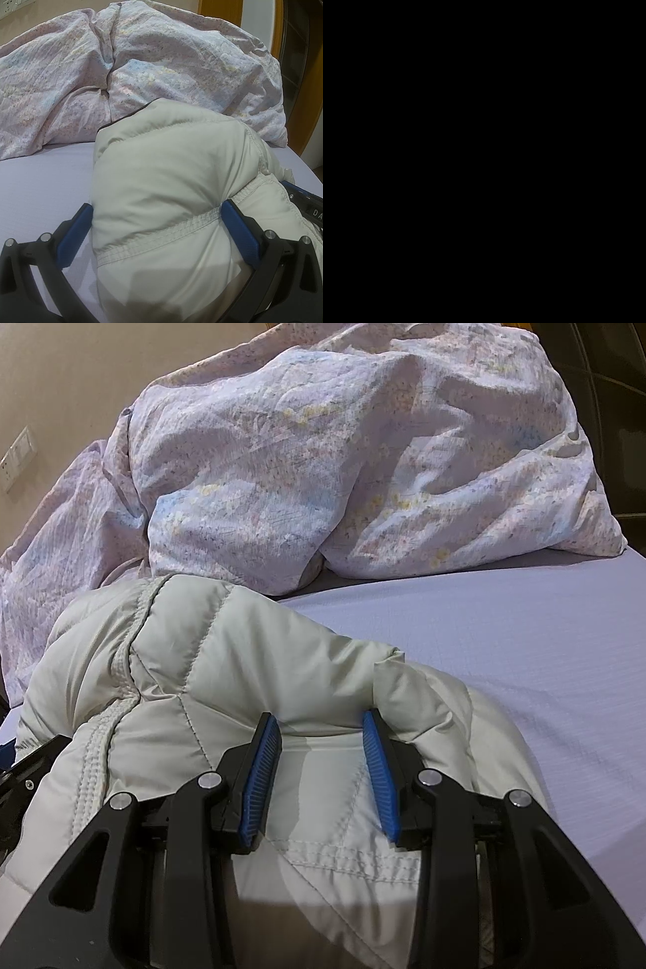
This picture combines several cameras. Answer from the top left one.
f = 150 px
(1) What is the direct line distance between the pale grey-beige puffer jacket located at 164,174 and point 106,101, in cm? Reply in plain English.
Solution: It comes to 26.0 cm.
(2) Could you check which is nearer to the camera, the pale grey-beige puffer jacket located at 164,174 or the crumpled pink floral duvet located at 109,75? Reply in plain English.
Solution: The pale grey-beige puffer jacket, by the look of it.
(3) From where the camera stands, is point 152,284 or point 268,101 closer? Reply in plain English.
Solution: Point 152,284 is in front.
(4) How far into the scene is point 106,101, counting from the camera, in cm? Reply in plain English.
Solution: Depth: 28.9 cm.
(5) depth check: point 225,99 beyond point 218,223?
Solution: yes
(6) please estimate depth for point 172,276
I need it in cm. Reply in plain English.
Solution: Around 7.6 cm.
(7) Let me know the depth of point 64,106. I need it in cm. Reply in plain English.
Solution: Close to 23.8 cm.
